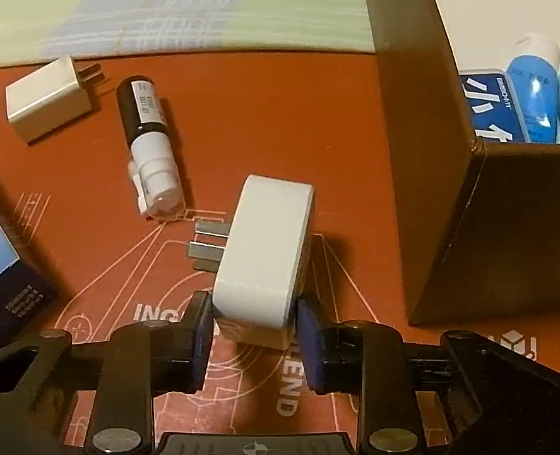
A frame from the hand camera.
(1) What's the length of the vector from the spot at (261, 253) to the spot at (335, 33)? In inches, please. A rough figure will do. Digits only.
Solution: 8
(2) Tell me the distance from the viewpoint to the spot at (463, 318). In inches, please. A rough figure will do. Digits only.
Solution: 7
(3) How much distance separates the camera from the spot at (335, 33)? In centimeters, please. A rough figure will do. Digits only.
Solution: 28
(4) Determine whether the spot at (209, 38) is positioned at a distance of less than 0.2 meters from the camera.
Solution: no
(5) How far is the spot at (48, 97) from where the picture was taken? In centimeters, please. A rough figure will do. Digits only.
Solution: 25
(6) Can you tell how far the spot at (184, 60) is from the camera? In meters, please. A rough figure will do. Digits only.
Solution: 0.29
